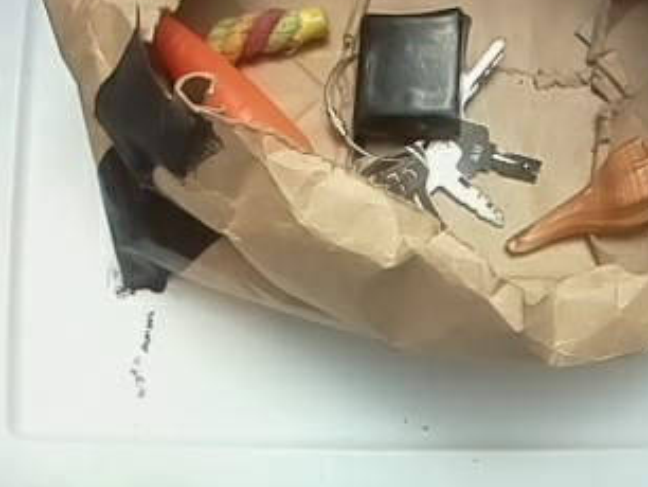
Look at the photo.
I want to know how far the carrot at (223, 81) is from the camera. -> 11.1 inches
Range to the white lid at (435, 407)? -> 11.2 inches
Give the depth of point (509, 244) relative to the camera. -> 11.6 inches
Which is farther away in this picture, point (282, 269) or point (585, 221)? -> Point (585, 221)
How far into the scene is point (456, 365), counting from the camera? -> 11.3 inches
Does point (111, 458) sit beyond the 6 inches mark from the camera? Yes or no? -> Yes
